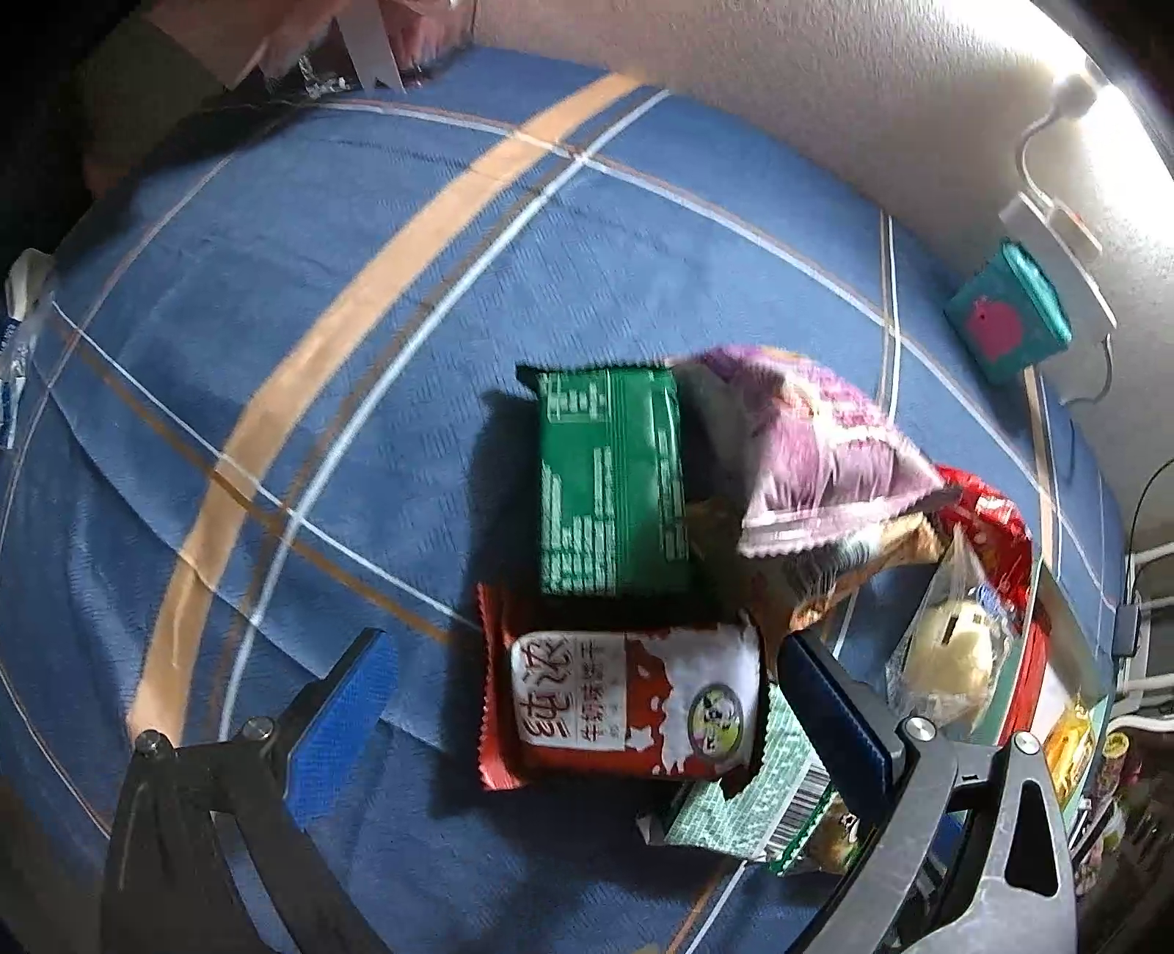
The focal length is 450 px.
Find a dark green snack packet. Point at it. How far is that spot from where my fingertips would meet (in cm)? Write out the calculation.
Where the fingertips would meet: pixel (583, 621), depth ≈ 13.1 cm
Dark green snack packet: pixel (609, 425), depth ≈ 12.9 cm
Forward = object depth − fingertip depth = 12.9 − 13.1 = -0.2 cm
Right of the fingertips ≈ 0.7 cm
Down from the fingertips ≈ -5.7 cm
Straight-line distance = √(forward² + right² + down²) = √((-0.2)² + 0.7² + (-5.7)²) = 5.7 cm
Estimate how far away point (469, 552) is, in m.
0.140
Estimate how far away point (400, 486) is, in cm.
14.0
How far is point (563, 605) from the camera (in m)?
0.130
